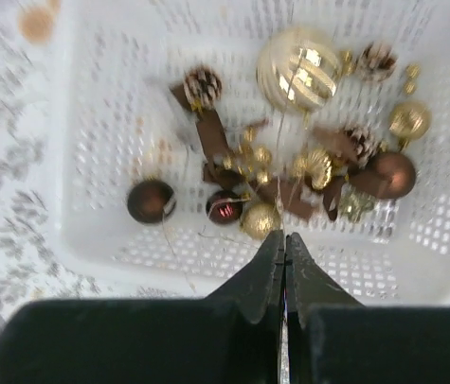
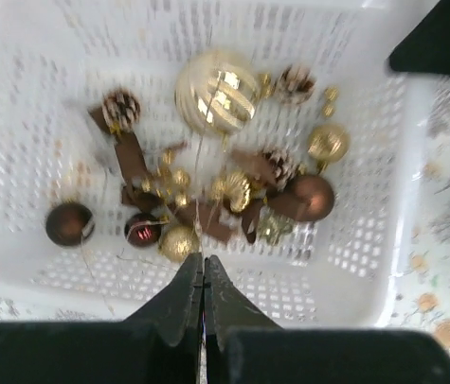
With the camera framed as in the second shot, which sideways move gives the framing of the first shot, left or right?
Left

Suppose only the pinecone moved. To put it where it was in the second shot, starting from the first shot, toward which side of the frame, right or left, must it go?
Left

